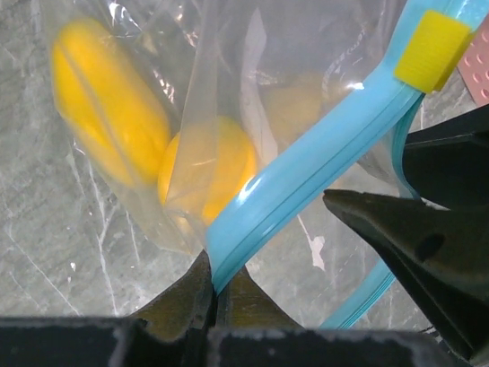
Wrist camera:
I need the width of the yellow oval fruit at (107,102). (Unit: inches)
Roughly 2.5 inches.

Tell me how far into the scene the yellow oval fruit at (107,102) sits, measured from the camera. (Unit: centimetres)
Roughly 27.6 centimetres.

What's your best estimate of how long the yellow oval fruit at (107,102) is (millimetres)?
Roughly 128 millimetres.

